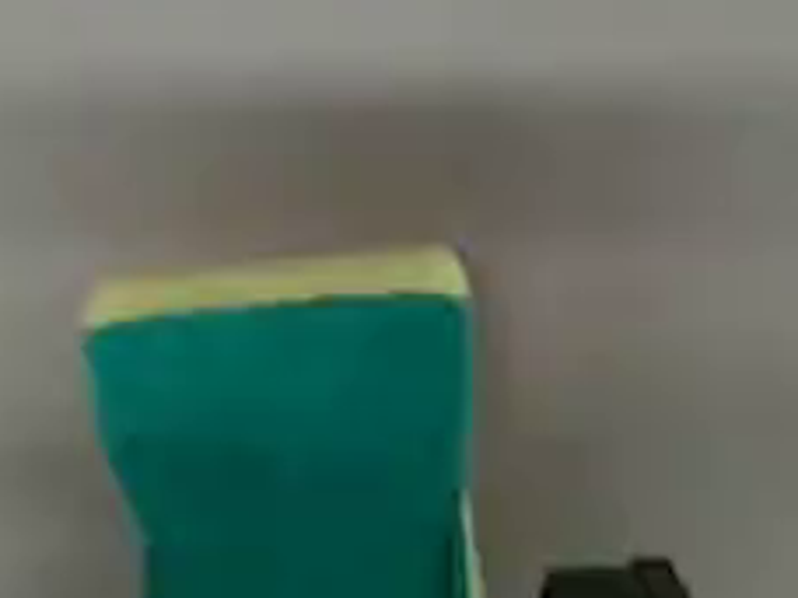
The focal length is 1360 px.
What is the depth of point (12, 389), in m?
0.263
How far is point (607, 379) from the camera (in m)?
0.266
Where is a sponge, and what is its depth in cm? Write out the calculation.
Location: (281, 400)
Edge pixels: (146, 547), (467, 521)
Size in pixels = √((467 - 146)² + (547 - 521)²) = 322 px
Real size ≈ 5.8 cm
Depth = focal length · real size / size in pixels = 1360 · 5.8 / 322 = 24.5 cm
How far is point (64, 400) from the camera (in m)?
0.264
